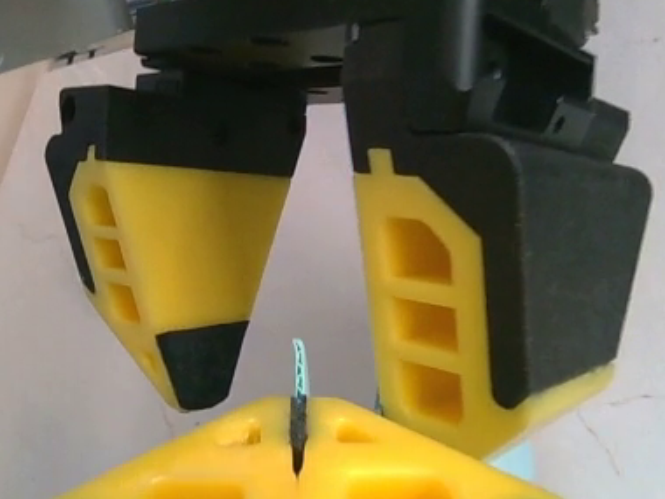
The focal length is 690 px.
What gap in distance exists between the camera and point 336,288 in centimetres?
47.5

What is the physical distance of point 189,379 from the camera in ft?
0.531

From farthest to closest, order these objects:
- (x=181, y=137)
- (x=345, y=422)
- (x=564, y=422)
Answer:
(x=564, y=422)
(x=181, y=137)
(x=345, y=422)

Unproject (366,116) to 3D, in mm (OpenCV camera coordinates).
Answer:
(5, -19, 98)

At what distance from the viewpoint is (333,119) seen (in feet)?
1.842

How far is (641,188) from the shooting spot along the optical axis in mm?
125

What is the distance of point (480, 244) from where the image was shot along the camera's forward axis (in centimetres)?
9.4

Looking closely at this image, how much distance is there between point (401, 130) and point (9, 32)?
5.2cm

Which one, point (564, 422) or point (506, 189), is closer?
point (506, 189)

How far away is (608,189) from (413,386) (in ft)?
0.145

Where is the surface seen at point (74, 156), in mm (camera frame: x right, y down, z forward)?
(-58, -21, 149)

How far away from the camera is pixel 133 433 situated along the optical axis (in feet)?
1.509

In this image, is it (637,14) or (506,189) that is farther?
(637,14)

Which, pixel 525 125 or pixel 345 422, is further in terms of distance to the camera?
pixel 525 125

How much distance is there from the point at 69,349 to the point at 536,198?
486mm

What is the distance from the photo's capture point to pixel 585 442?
37.6 centimetres

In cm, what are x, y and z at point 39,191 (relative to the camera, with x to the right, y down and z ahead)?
(-27.5, -5.4, 62.6)

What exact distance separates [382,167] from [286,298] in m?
0.388

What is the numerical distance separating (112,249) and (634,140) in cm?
40.2

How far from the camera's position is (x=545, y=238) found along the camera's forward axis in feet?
0.314

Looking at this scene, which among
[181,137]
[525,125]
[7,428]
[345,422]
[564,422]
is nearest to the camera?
[345,422]

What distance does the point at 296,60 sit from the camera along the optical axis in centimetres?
12.6

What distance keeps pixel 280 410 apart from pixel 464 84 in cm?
4.7
